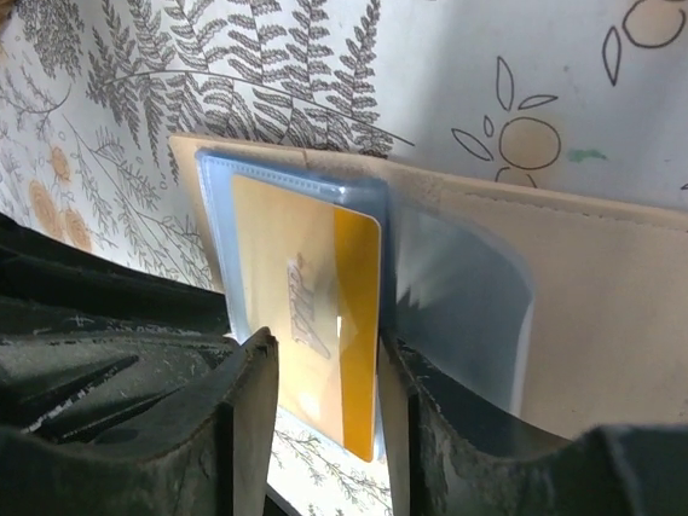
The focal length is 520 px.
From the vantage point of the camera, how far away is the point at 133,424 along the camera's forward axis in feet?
0.26

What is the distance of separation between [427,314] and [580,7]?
2.92 inches

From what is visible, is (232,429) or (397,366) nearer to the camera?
(232,429)

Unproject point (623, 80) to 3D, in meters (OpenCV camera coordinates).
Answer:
(0.049, -0.031, 0.094)

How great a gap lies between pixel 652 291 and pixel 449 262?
4.2 centimetres

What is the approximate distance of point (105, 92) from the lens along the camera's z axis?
21.2 centimetres

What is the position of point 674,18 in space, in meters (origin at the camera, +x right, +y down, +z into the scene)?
(0.054, -0.039, 0.087)

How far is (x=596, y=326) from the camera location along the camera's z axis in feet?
0.36

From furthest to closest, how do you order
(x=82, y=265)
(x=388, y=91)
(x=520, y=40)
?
1. (x=82, y=265)
2. (x=388, y=91)
3. (x=520, y=40)

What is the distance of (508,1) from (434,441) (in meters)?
0.08

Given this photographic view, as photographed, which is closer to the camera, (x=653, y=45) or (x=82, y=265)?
(x=653, y=45)

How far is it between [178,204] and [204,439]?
0.490 ft

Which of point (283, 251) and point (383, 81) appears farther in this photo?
point (283, 251)

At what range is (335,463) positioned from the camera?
0.20 meters

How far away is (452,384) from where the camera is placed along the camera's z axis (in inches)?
3.91

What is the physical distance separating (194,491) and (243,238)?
11.1 cm

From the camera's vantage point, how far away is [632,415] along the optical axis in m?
0.11

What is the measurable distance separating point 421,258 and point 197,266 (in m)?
0.12

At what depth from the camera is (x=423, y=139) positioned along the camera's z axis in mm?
124

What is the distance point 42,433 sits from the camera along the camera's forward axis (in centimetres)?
16.4

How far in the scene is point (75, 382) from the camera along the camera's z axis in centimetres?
16.0

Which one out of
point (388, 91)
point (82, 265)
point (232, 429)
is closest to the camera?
point (232, 429)

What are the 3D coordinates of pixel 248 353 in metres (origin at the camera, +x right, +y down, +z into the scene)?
(-0.022, 0.022, 0.119)
